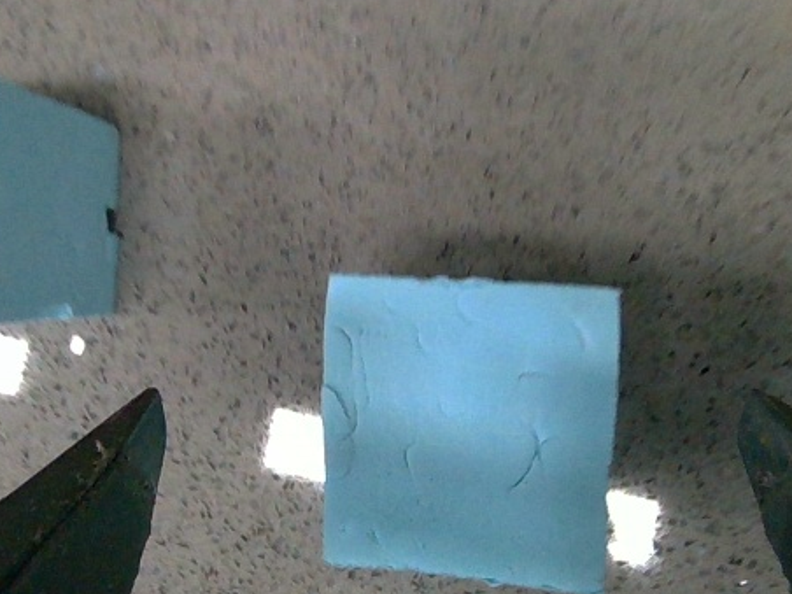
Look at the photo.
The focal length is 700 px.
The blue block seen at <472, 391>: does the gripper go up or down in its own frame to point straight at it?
down
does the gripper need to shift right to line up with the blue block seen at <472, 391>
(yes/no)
yes
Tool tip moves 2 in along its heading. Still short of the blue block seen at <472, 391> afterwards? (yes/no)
no
